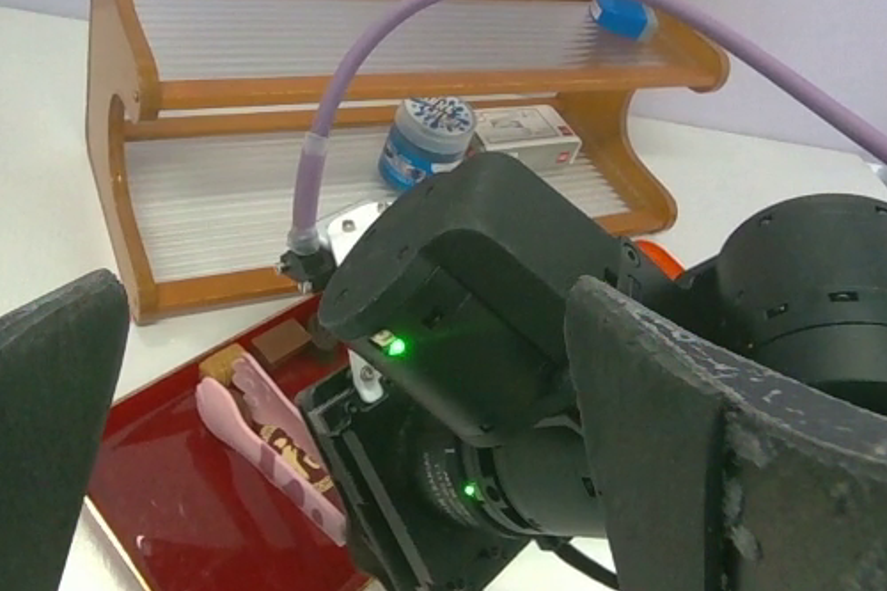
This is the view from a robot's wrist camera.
Operator: Left or right of the claw is the red tray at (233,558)?
Robot: left
Operator: how far till the fingertips are even with the red tray
I need it in centimeters. Number only.
Robot: 2.8
